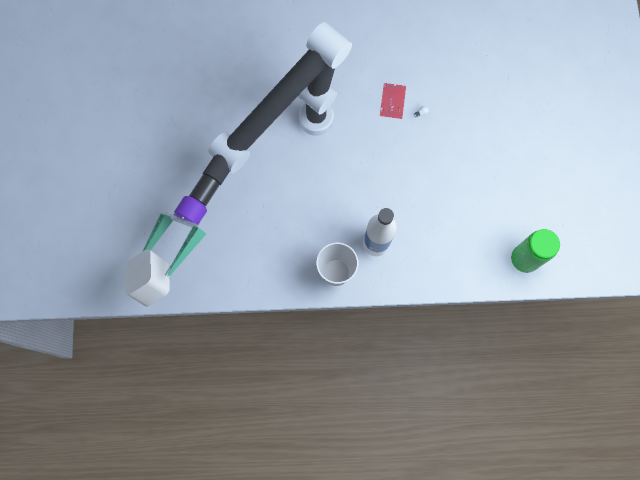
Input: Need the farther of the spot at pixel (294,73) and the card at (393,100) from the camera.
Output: card at (393,100)
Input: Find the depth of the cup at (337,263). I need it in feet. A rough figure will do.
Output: 5
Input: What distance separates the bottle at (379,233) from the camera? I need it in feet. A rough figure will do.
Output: 5
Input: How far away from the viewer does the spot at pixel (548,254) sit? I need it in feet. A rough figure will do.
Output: 5
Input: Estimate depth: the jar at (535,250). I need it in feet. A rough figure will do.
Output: 5
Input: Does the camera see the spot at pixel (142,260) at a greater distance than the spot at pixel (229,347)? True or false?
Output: false
